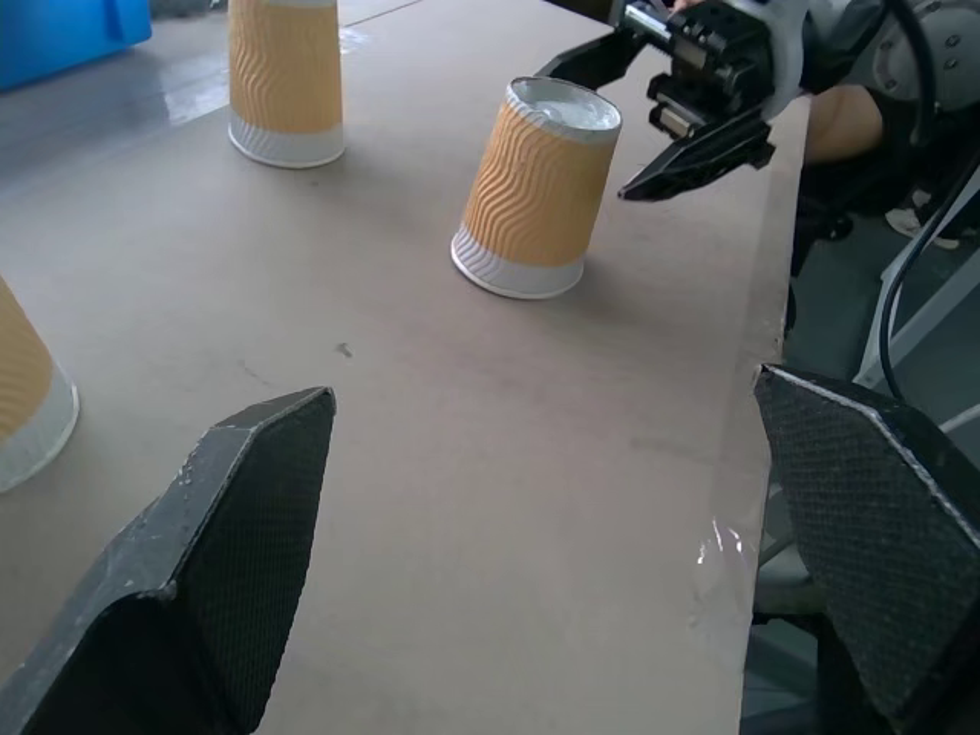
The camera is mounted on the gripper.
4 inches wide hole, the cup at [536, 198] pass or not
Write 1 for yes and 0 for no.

1

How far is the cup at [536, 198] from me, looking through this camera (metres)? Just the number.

0.266

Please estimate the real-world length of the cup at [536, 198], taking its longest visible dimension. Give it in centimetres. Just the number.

9.9

